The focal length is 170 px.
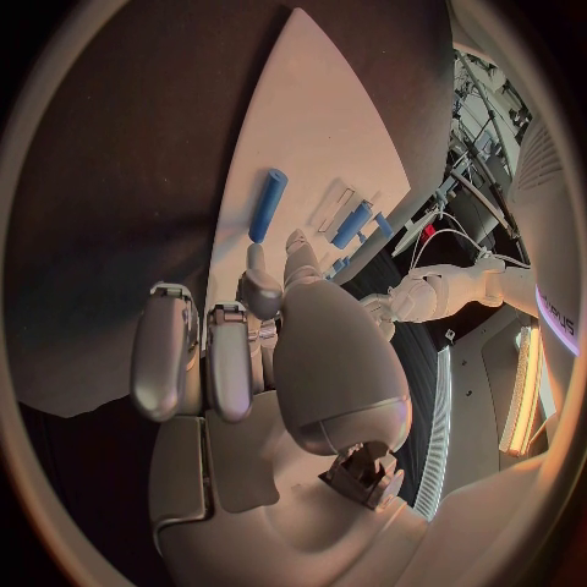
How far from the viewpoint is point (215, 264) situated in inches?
5.77

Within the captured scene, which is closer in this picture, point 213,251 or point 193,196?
point 193,196

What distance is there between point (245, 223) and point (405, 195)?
0.375 metres

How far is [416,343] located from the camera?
6.140 ft

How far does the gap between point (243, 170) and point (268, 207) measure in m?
0.029

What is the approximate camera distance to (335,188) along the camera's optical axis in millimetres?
155

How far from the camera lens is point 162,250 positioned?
0.329 feet

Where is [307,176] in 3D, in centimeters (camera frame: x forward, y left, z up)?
(12.6, -1.6, 7.8)

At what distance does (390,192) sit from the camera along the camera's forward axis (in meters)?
0.241

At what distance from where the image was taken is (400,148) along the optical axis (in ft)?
0.514

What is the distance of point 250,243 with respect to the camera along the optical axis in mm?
154

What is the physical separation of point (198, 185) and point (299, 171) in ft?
0.247

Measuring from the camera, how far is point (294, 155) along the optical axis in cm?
10.3

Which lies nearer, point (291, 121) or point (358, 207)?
point (291, 121)

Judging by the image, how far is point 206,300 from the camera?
0.181 meters

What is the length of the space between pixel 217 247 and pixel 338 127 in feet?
0.412

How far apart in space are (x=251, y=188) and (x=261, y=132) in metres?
0.034

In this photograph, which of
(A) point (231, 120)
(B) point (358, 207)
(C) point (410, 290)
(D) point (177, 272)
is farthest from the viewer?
(C) point (410, 290)

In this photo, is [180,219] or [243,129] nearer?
[243,129]

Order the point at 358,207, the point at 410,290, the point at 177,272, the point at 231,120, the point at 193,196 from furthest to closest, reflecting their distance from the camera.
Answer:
the point at 410,290, the point at 358,207, the point at 177,272, the point at 193,196, the point at 231,120

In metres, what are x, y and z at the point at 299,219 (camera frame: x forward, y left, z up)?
(0.169, -0.011, 0.062)

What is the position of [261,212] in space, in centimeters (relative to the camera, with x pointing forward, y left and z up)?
(12.0, 2.1, 4.9)

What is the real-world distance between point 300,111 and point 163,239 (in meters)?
0.114
